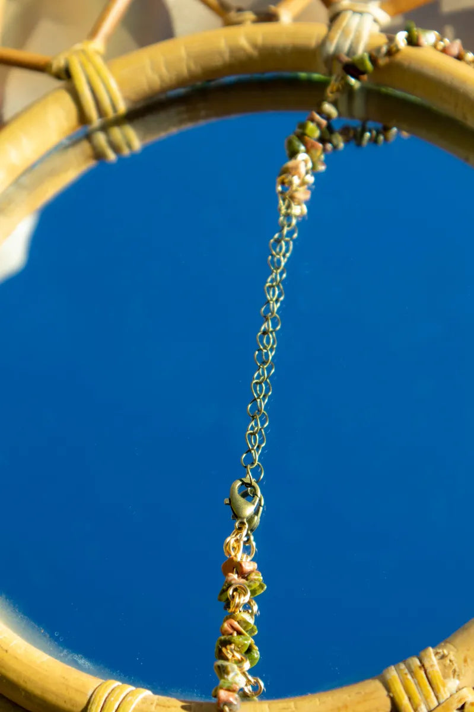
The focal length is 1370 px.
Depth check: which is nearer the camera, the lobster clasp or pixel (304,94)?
The lobster clasp

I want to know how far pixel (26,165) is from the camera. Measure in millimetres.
About 368 millimeters

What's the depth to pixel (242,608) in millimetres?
About 292 millimeters

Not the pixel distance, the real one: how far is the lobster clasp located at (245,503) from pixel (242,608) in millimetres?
About 23 millimeters

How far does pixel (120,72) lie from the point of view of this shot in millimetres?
About 371 millimeters

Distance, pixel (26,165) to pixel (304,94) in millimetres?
About 78 millimeters

